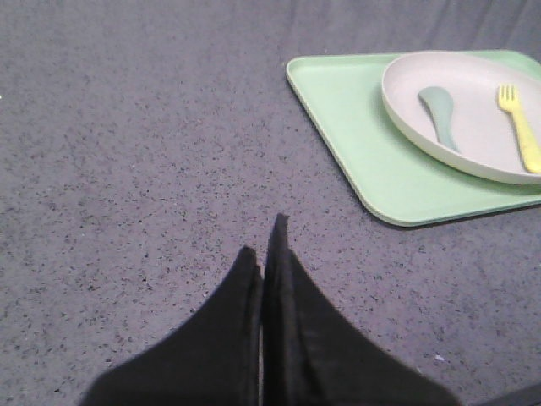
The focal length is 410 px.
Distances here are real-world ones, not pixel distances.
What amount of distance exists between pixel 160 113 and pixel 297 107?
0.146 meters

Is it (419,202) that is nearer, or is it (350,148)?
(419,202)

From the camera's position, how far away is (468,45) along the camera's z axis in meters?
0.648

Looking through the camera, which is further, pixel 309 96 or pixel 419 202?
pixel 309 96

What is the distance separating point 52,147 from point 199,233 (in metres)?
0.159

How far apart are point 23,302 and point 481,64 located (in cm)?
54.6

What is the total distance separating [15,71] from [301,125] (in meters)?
0.303

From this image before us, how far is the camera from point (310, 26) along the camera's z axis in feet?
2.037

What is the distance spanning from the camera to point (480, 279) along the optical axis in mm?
318

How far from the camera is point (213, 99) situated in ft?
1.470

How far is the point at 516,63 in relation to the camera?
0.609m

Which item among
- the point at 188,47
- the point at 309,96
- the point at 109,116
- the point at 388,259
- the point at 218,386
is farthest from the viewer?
the point at 188,47

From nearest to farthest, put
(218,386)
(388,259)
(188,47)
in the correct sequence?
(218,386) < (388,259) < (188,47)

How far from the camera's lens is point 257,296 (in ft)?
0.351

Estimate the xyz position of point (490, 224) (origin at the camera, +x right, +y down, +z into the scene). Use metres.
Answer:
(0.191, 0.035, 0.364)

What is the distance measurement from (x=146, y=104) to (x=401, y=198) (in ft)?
0.872

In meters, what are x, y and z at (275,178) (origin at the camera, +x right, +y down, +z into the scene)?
(0.004, -0.005, 0.370)

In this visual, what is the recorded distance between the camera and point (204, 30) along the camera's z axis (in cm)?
56.4

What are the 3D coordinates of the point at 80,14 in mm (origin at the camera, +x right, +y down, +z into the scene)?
(-249, -221, 546)

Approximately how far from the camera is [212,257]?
11.82 inches

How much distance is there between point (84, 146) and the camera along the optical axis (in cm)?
36.7

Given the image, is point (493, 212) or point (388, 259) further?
point (493, 212)

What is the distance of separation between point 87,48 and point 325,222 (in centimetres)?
35.3
